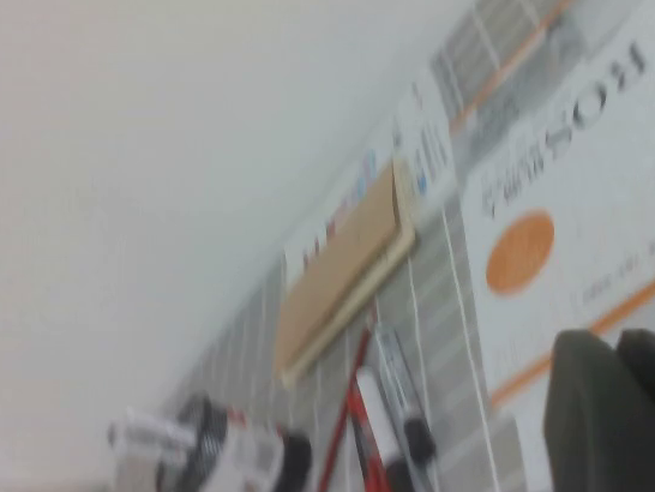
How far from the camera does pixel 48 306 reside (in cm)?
95.9

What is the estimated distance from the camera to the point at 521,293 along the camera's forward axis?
14.40 inches

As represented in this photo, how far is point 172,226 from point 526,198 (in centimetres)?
55.9

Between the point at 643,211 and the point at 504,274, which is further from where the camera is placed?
the point at 504,274

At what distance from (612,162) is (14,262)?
0.77 meters

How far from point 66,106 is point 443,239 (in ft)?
1.50

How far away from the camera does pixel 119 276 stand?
927 millimetres

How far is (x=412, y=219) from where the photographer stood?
577mm

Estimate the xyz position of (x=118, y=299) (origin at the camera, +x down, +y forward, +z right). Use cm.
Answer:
(7.0, 95.1, -27.4)

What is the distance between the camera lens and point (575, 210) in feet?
1.17

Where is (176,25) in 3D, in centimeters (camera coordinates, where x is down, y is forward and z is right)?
(-21.6, 71.6, -14.7)

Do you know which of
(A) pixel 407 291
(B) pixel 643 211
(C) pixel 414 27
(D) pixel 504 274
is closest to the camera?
(B) pixel 643 211

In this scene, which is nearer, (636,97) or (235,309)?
(636,97)

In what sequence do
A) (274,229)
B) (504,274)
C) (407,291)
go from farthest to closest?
1. (274,229)
2. (407,291)
3. (504,274)

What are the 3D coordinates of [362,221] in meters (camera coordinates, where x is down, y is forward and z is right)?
(-0.022, 0.653, 0.032)

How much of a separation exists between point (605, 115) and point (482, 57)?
229mm

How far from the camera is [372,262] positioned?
2.012 ft

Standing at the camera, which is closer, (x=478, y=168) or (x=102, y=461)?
(x=478, y=168)

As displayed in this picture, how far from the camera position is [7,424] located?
3.652 ft

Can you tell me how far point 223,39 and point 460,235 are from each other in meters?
0.35

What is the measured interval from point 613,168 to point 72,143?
0.62m

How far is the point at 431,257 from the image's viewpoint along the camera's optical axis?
21.22 inches

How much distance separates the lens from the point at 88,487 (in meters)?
1.21
